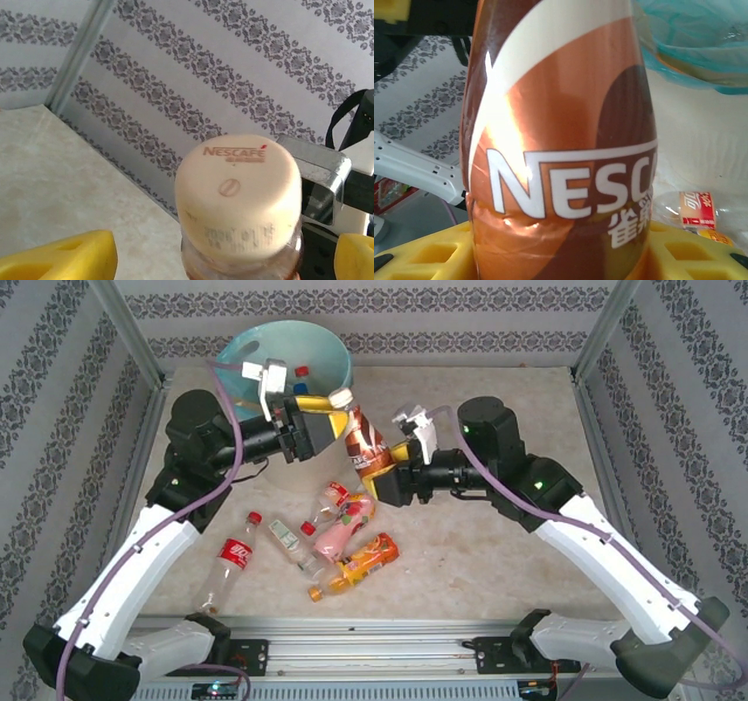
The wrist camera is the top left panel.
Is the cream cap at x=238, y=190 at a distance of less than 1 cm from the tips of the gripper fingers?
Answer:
Nope.
